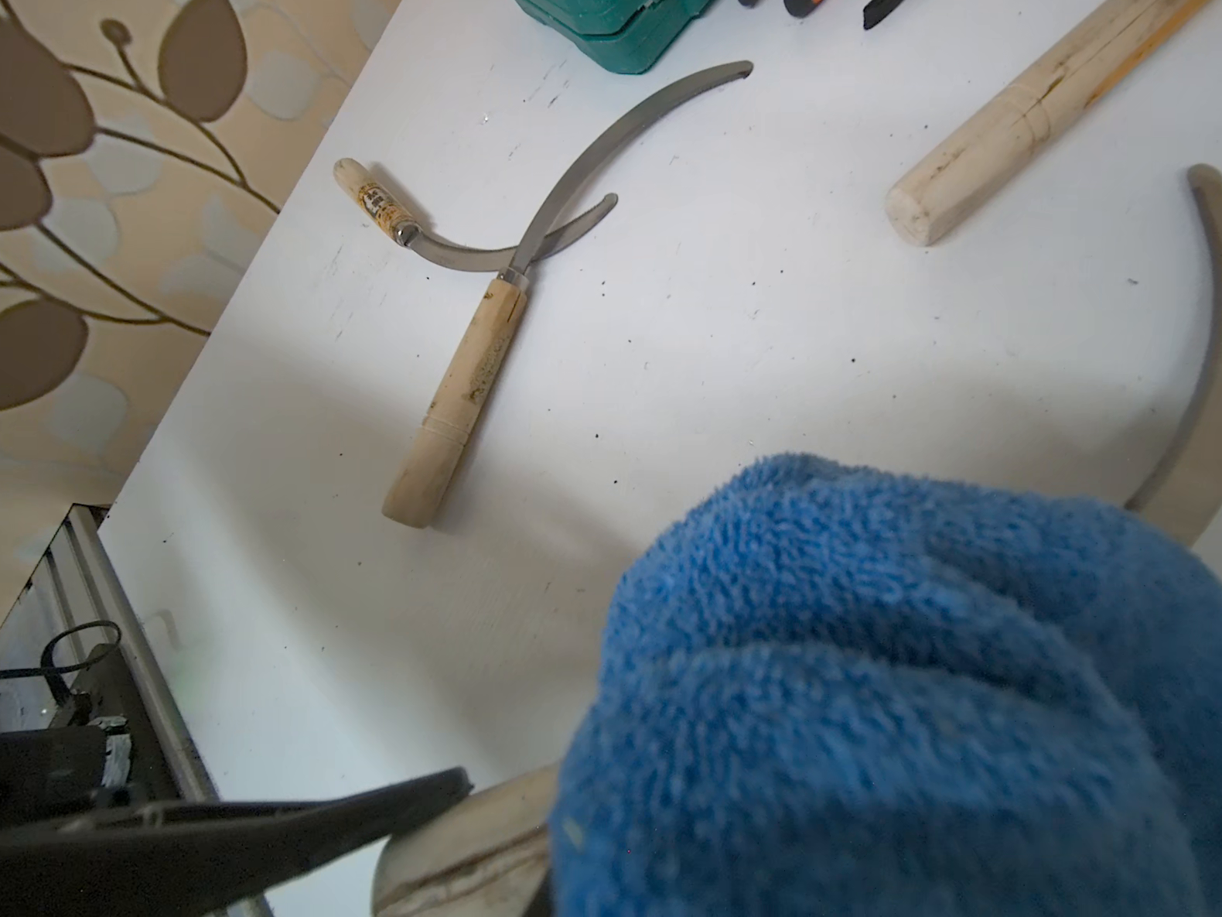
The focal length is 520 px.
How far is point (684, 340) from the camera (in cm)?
23.5
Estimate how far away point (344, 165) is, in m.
0.41
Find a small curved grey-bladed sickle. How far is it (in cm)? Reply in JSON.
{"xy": [1179, 496], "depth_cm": 13.7}
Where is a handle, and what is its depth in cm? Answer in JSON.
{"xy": [442, 438], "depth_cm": 26.4}
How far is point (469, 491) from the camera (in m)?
0.27
